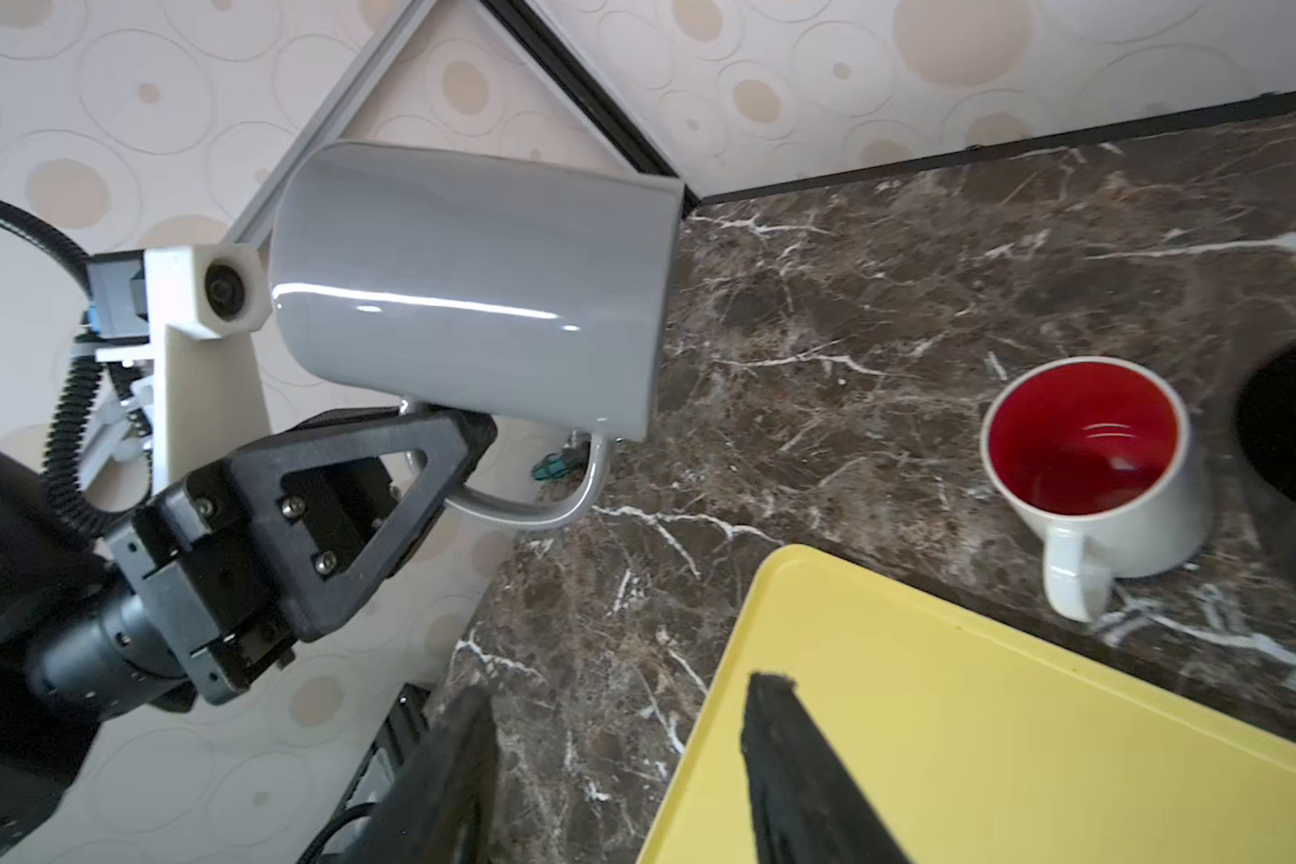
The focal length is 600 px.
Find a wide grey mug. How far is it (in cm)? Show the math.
Location: (471, 278)
Opposite edges: (277, 312), (658, 360)
Size in the image = √((658 − 277)² + (360 − 312)²) = 384 px
Actual size ≈ 11.3 cm
Depth = focal length × actual size ÷ size in the image = 600 × 11.3 ÷ 384 = 17.7 cm
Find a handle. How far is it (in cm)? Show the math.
Location: (1076, 576)
Opposite edges: (1078, 532), (1078, 620)
Size in the image = 620 − 532 = 88 px
Actual size ≈ 4.1 cm
Depth = focal length × actual size ÷ size in the image = 600 × 4.1 ÷ 88 = 28.0 cm
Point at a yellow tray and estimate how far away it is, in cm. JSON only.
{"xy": [1052, 783], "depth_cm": 29.6}
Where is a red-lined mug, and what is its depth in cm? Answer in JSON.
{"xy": [1094, 460], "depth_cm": 34.2}
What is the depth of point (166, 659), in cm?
21.8
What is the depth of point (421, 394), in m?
0.191
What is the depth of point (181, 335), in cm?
21.2
